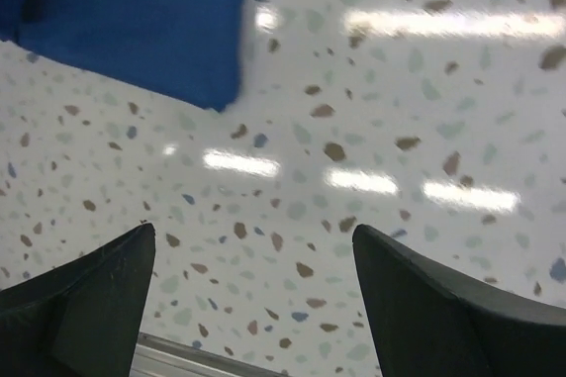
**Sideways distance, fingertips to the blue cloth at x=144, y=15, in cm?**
9.4cm to the left

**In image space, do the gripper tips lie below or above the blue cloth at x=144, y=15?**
below

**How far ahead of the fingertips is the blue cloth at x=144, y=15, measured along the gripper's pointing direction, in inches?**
about 9.3in

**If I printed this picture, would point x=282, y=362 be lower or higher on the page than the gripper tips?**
lower

